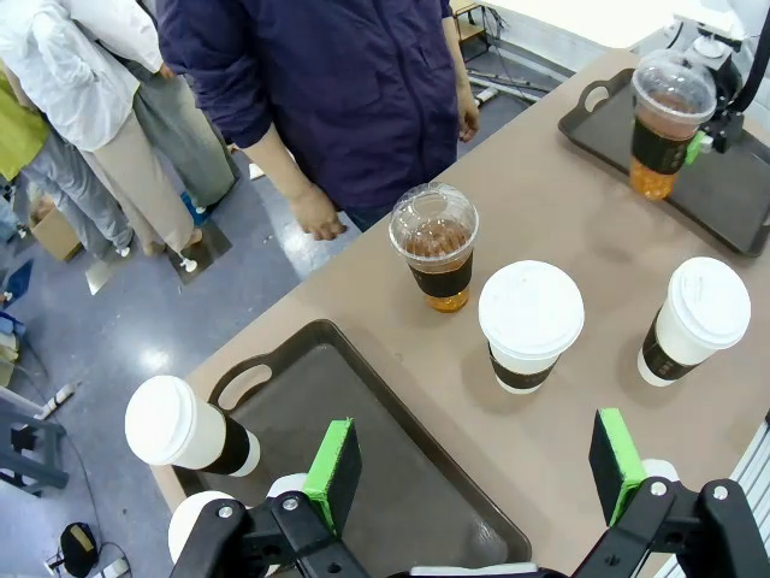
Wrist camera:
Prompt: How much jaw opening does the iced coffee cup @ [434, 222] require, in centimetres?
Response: 8.3 centimetres

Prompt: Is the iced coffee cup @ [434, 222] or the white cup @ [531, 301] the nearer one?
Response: the white cup

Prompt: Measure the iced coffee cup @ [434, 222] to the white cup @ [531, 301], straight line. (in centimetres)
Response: 13.5 centimetres

